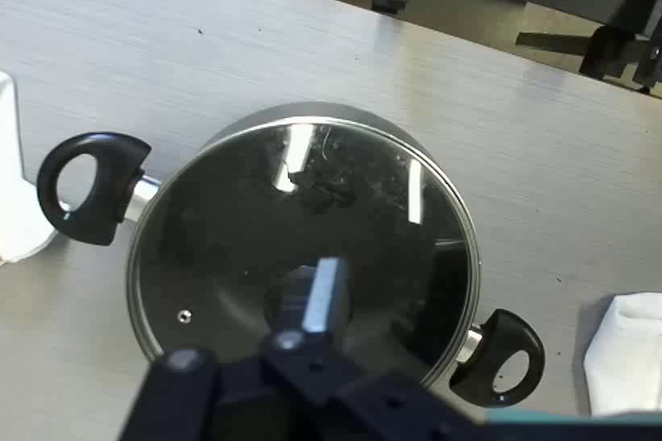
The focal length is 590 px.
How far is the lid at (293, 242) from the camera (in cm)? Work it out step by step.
Physical size ≈ 23.5 cm
Endpoints: (139, 227), (477, 260)
Size in the image = √((477 - 139)² + (260 - 227)²) = 340 px
Depth = focal length × physical size / size in the image = 590 × 23.5 / 340 = 40.8 cm
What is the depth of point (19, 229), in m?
0.46
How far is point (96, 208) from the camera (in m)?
0.40
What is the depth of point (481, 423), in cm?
8.9
